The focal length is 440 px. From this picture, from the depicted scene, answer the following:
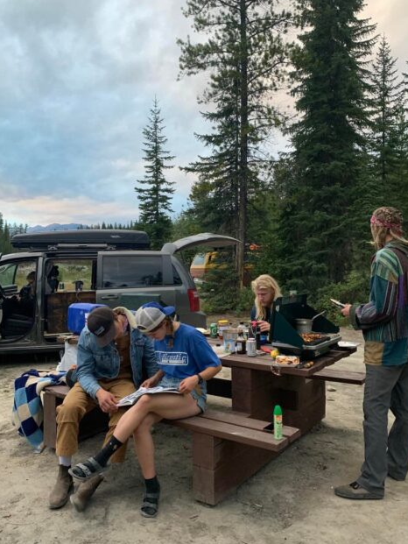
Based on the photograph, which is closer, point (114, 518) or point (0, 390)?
point (114, 518)

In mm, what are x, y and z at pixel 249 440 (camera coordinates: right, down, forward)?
(275, 1007, 2644)

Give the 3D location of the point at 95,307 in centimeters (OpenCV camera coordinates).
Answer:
(-88, 29, 360)

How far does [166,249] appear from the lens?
697 centimetres

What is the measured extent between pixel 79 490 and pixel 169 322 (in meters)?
1.23

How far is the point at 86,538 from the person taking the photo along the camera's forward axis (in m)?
2.54

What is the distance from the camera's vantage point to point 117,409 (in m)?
3.07

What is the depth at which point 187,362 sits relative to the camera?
3097 mm

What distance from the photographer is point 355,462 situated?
136 inches

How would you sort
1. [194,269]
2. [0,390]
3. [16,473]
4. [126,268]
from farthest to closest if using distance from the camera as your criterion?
[194,269] > [126,268] > [0,390] > [16,473]

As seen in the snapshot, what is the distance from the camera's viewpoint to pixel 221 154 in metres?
14.1

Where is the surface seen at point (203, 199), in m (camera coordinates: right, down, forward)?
(-0.02, -2.41, 14.79)

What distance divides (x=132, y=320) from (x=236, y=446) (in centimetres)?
123

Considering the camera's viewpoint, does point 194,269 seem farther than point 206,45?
Yes

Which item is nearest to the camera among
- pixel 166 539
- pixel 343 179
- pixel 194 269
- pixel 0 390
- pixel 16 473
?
pixel 166 539

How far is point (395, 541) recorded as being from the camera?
2.45m

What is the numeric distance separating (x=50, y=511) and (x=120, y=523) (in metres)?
0.52

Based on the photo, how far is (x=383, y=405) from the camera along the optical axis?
298 cm

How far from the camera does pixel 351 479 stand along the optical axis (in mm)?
3191

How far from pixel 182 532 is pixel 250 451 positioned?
82 centimetres

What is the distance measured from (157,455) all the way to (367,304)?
210 centimetres

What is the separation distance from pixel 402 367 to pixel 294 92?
1239cm

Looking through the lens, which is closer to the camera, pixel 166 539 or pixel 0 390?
pixel 166 539
